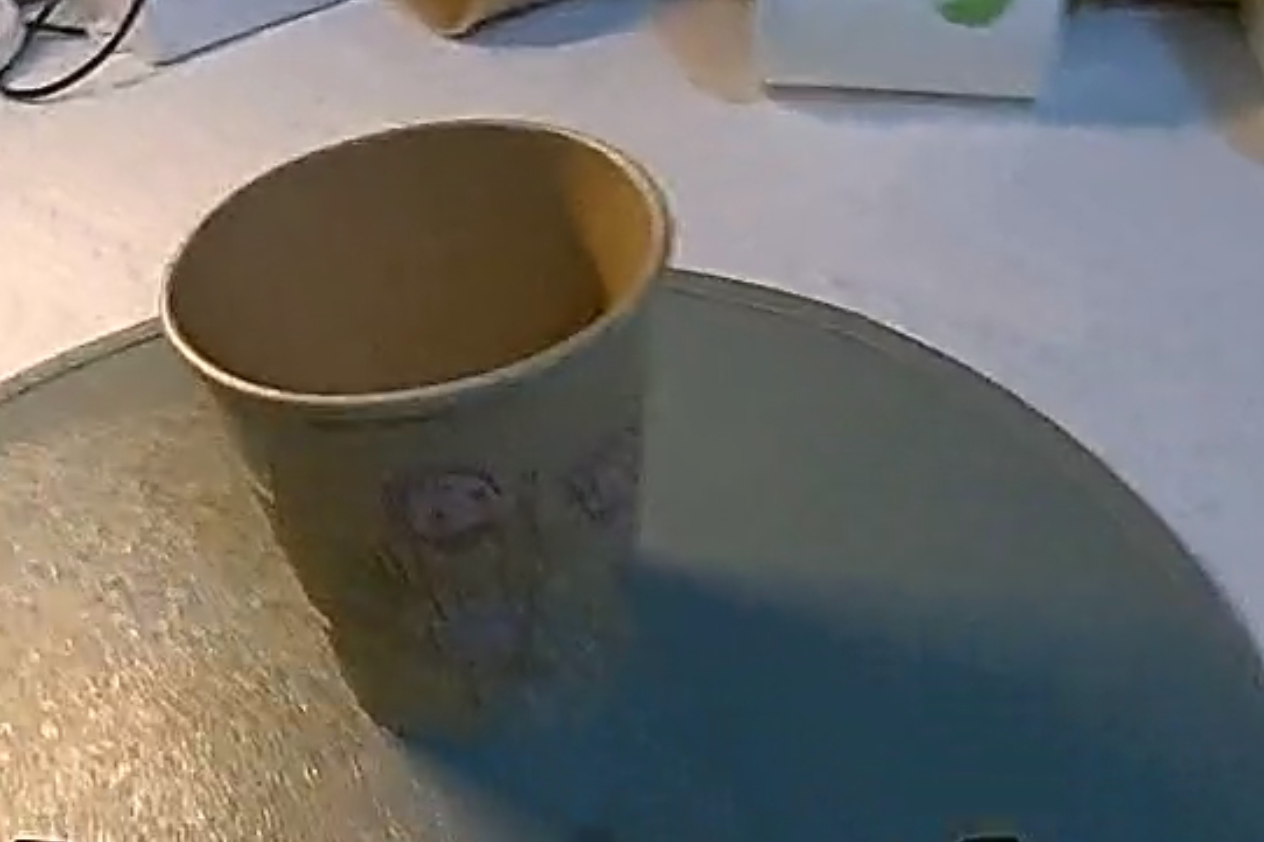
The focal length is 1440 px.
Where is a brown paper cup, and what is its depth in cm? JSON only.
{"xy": [409, 325], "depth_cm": 23.4}
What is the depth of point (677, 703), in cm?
23.9
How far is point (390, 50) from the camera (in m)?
0.45
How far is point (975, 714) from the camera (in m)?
0.23
